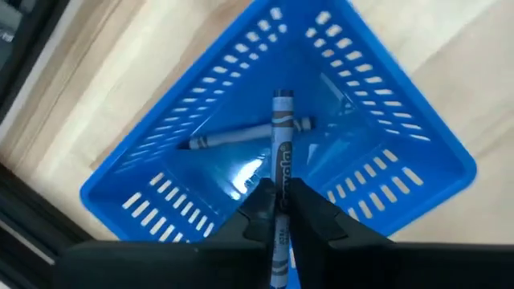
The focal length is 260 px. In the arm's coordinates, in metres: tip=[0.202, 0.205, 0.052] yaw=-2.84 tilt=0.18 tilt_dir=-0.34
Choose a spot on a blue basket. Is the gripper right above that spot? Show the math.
Blue basket: pixel (385, 152)
Spot straight below the gripper: (288, 153)
Gap right in the picture ~ 0.059 m
Gap up in the picture ~ 0.004 m
Picture right, in the arm's axes = (cos(yaw), sin(yaw)) = (cos(-2.84), sin(-2.84)) = (-0.955, -0.297)
Picture up, in the arm's axes = (-sin(yaw), cos(yaw)) = (0.297, -0.955)
Move = gap right * picture right + gap up * picture up = 0.059 * (-0.955, -0.297) + 0.004 * (0.297, -0.955) = (-0.055, -0.021) m
New position = tip + move = (0.202, 0.205) + (-0.055, -0.021) = (0.147, 0.184) m
Length of the move = sqrt((-0.055)**2 + (-0.021)**2) = 0.059 m
Lined up (within 0.02 m)? 0.059 >= 0.02, so no
